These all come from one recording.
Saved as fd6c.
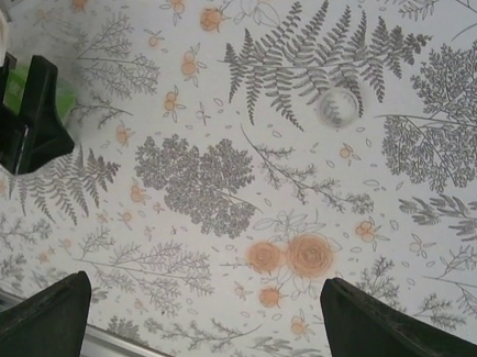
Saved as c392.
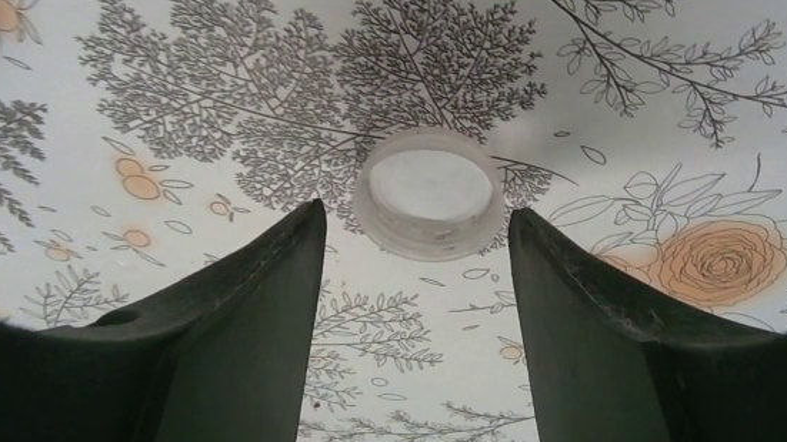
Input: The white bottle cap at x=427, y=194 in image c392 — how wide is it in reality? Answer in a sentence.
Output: The true width of the white bottle cap at x=427, y=194 in image c392 is 4.3 centimeters.
